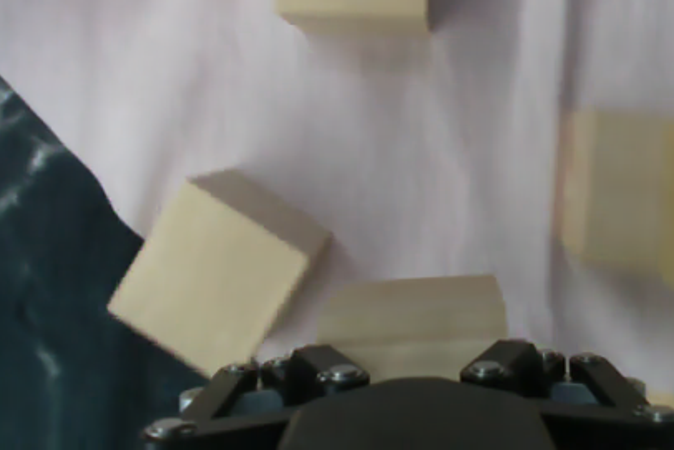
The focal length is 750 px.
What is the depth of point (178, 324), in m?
0.296
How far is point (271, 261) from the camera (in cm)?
29.4
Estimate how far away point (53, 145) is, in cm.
35.3
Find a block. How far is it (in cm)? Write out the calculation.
Pixel: (233, 244)
Endpoints: (164, 347), (268, 193)
Size in the image = √((268 - 164)² + (347 - 193)²) = 186 px
True size ≈ 7.7 cm
Distance = focal length · true size / size in the image = 750 · 7.7 / 186 = 31.0 cm
